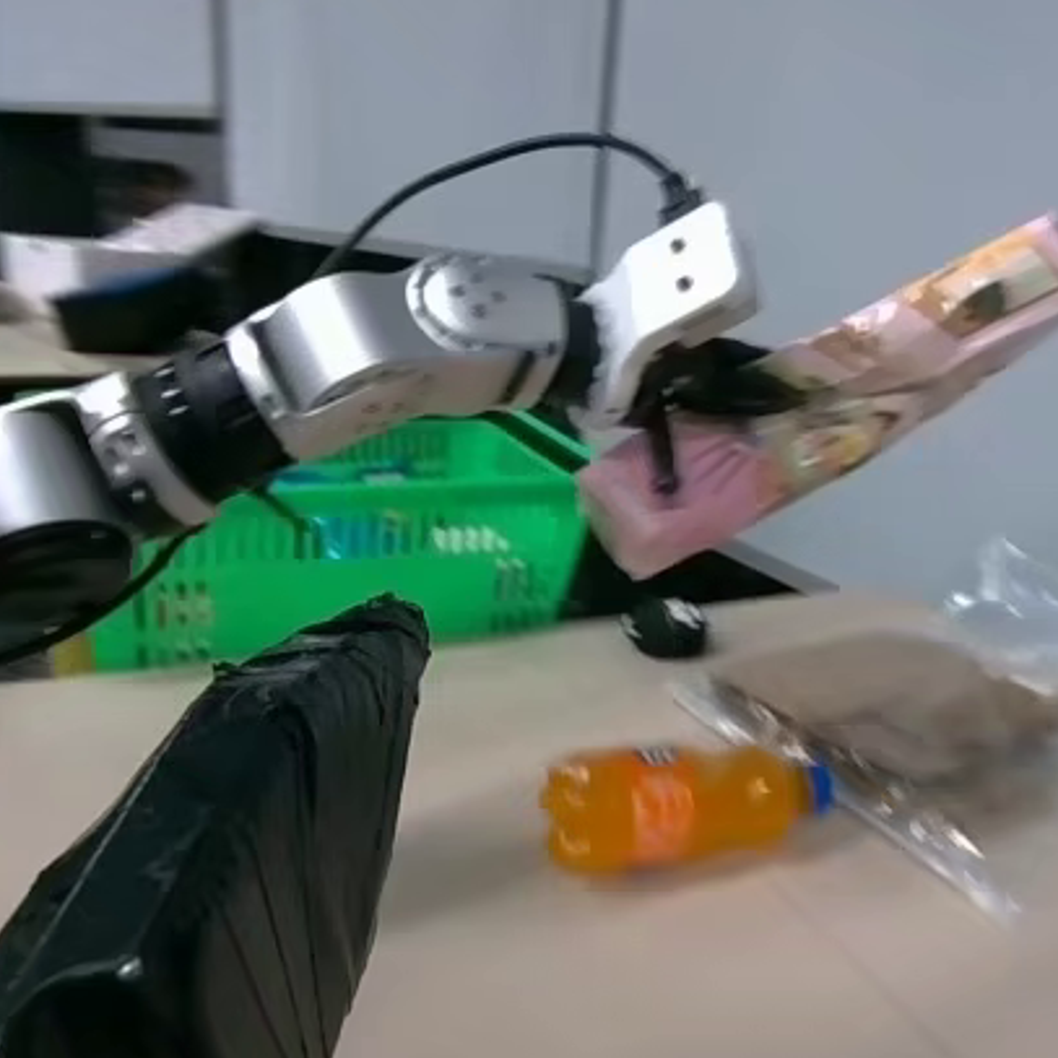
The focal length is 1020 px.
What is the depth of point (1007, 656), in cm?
71.3
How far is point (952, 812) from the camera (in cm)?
55.0
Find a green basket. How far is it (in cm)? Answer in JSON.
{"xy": [474, 531], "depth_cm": 76.3}
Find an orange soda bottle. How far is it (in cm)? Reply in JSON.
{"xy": [630, 807], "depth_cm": 48.5}
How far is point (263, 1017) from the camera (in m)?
0.064
